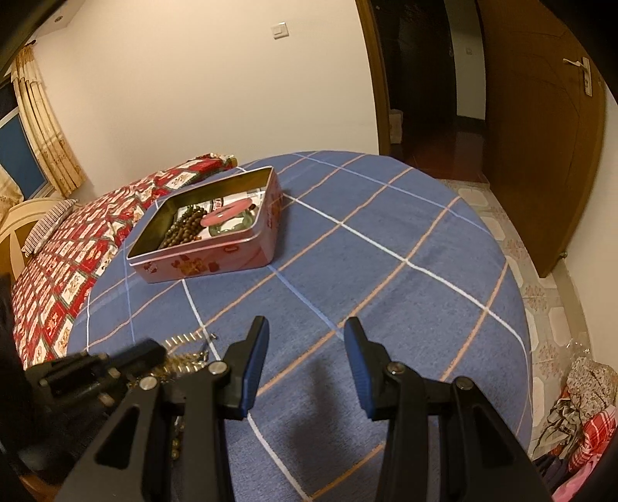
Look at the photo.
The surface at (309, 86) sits 41.9 inches from the camera.
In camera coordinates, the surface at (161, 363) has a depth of 5.7 inches.
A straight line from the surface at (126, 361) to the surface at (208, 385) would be 4.1 inches long.
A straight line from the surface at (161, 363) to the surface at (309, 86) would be 56.0 inches long.
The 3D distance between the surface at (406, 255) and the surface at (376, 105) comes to 50.3 inches.
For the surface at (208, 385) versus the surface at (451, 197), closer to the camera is the surface at (208, 385).
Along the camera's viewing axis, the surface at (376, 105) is 42.2 inches out.
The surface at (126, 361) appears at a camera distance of 4.5 inches.
